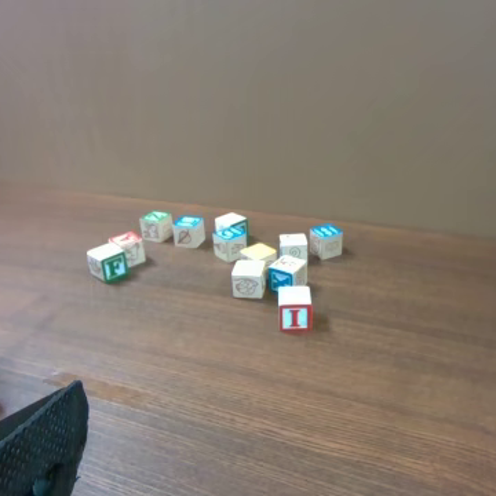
From the jaws, the pale apple-marked cube at (x=250, y=269) is off to the left as seen in the photo.
From the camera's view, the hand is located, with respect to the green-edged neighbour cube at (x=106, y=256), on the right.
